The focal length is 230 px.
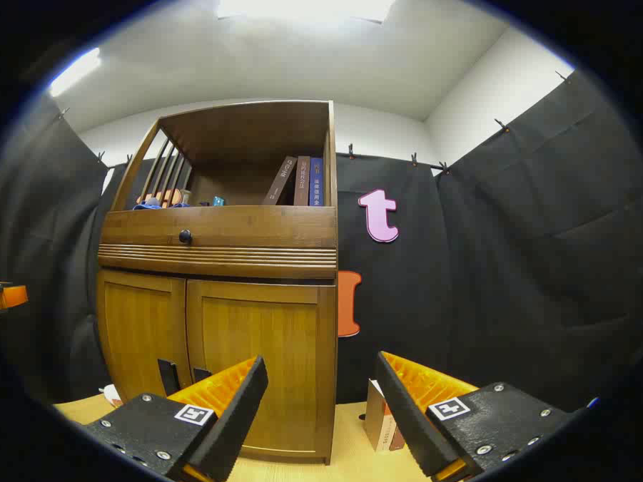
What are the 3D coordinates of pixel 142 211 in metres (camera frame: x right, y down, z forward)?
(-0.417, -0.084, 0.412)

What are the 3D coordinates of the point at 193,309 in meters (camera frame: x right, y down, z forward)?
(-0.249, 0.148, 0.376)

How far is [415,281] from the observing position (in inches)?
40.05

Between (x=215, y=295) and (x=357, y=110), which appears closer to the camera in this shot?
(x=215, y=295)

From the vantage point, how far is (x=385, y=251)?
3.465 ft

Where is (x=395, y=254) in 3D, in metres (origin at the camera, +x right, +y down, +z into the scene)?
(0.352, 0.070, 1.055)

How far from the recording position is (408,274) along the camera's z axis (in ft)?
3.37

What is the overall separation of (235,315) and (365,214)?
34.60 inches

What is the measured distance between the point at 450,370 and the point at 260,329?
1.06 m

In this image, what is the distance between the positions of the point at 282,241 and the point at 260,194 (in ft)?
1.85

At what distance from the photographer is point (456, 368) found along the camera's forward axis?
0.82 metres

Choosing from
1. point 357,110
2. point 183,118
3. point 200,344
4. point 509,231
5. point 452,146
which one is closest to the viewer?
point 200,344

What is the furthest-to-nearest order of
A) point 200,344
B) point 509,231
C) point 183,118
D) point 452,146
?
point 452,146 → point 509,231 → point 183,118 → point 200,344

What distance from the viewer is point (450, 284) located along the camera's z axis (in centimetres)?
102.6

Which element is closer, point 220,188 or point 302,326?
point 302,326

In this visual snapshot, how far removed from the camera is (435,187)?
1.25 meters

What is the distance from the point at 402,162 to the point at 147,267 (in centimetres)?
142.3

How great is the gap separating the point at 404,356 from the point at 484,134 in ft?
6.90

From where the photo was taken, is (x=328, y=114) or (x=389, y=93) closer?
(x=328, y=114)

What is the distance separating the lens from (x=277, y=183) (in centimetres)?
72.6

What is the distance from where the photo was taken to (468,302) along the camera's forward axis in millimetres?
912

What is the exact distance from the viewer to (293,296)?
396 millimetres

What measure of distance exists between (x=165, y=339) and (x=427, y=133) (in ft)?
10.49
